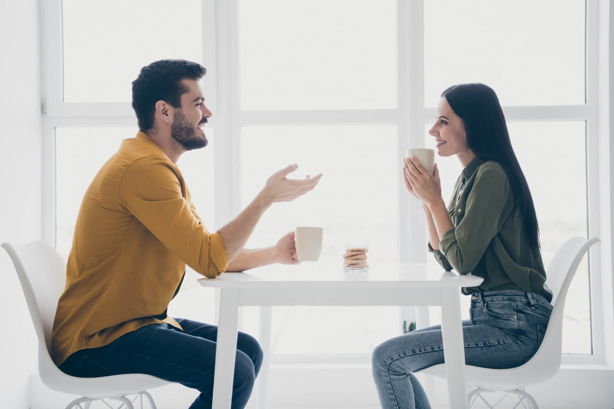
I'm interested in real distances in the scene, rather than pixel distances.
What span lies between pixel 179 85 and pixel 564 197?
1.99 metres

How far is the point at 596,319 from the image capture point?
2289mm

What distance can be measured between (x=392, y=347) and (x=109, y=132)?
190cm

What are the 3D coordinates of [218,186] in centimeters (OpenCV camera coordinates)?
(-46, -9, 238)

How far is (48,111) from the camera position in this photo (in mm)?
2398

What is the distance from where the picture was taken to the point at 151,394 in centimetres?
225

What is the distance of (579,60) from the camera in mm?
2381

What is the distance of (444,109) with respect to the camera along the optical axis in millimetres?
1520

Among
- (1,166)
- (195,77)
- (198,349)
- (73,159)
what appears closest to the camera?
(198,349)

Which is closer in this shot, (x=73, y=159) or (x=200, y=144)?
(x=200, y=144)

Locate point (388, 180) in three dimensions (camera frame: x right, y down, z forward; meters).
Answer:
(0.43, -0.13, 2.40)

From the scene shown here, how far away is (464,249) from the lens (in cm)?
123

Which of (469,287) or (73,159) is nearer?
(469,287)

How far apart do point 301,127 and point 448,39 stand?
2.91ft

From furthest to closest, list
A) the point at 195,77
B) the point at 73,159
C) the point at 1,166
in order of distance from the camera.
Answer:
the point at 73,159 > the point at 1,166 > the point at 195,77

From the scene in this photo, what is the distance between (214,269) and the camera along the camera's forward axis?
1.20 m

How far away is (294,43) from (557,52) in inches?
53.9

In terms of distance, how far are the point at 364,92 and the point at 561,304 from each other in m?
1.49

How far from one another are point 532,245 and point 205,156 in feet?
5.40

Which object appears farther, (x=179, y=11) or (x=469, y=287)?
(x=179, y=11)

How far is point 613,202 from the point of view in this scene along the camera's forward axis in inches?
87.2

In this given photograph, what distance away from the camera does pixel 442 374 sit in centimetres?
126

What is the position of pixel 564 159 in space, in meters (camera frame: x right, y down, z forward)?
(1.33, -0.23, 2.37)
